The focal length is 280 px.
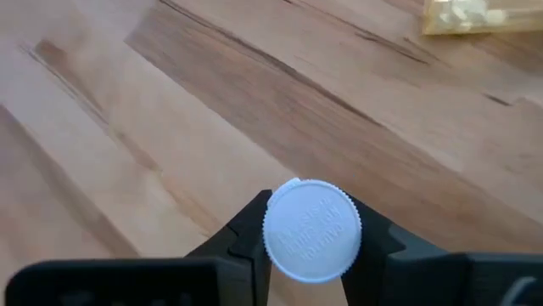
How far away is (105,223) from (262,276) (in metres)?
0.131

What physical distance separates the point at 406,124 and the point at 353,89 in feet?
0.103

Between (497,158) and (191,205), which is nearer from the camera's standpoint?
(497,158)

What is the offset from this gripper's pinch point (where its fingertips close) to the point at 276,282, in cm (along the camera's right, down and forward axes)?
(-1.1, 4.5, 2.5)

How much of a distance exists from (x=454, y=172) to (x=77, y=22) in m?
0.253

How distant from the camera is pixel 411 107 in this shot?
13.4 cm

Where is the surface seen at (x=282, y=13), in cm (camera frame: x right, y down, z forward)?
(0.3, -8.1, 15.7)

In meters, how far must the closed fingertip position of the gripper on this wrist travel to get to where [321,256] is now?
0.041

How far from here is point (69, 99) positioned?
0.183 meters

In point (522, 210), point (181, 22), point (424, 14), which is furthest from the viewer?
point (181, 22)

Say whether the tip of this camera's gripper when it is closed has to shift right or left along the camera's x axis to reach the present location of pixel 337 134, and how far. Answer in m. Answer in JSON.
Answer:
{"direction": "right", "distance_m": 0.020}

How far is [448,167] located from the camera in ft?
0.413

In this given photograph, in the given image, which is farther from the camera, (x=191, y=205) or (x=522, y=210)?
(x=191, y=205)

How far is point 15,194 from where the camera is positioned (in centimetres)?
18.0

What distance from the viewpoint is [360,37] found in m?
0.145

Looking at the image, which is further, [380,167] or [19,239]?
[19,239]

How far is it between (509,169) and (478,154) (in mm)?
14

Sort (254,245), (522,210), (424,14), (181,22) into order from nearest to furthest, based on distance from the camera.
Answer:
(254,245), (522,210), (424,14), (181,22)

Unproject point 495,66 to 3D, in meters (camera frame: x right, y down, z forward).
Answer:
(0.103, -0.041, 0.128)

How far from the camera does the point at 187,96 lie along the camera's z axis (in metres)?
0.163

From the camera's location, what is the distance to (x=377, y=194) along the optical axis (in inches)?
5.16

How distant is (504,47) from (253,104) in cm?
12.5

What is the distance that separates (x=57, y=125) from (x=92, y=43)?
0.060m

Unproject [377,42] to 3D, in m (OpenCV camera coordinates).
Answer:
(0.053, -0.058, 0.142)

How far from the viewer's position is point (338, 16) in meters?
0.149

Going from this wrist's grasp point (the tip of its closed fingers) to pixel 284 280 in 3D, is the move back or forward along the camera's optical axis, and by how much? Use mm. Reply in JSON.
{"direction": "forward", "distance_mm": 25}

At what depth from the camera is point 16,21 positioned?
20.6 centimetres
